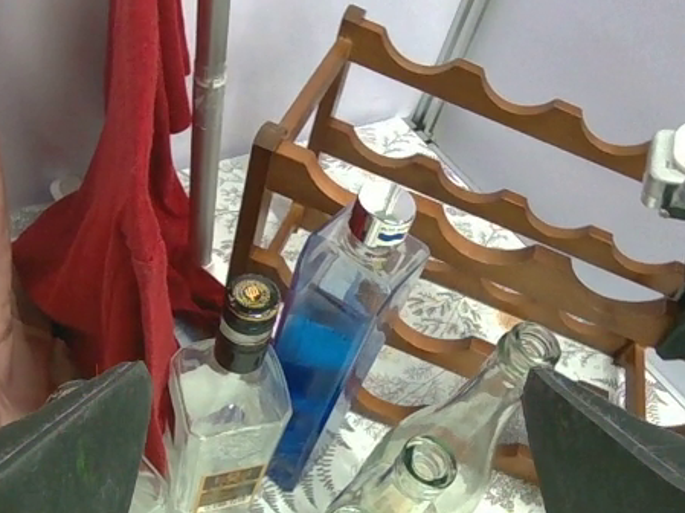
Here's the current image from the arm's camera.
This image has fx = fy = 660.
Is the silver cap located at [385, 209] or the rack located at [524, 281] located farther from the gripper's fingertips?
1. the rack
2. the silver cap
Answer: 1
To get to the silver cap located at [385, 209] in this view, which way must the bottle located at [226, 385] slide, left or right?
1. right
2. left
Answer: 1
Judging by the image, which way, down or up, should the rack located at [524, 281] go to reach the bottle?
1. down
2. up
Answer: 1
